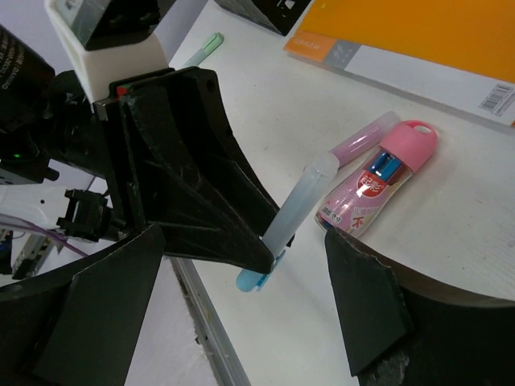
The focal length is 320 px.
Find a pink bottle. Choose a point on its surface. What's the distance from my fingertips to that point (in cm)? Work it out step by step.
Where the fingertips would meet: at (244, 232), depth ≈ 14.9 cm
Pink bottle: at (378, 181), depth ≈ 28.5 cm
Forward = object depth − fingertip depth = 28.5 − 14.9 = 13.6 cm
Right of the fingertips ≈ 11.6 cm
Down from the fingertips ≈ -3.1 cm
Total distance = √(forward² + right² + down²) = √(13.6² + 11.6² + (-3.1)²) = 18.1 cm
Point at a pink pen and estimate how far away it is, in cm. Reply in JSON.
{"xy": [358, 141], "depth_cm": 34.0}
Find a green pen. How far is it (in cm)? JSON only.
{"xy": [205, 44], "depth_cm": 62.2}
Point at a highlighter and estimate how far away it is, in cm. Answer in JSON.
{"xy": [299, 211], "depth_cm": 17.6}
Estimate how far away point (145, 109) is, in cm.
15.4
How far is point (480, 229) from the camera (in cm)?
25.5
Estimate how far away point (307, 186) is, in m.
0.169
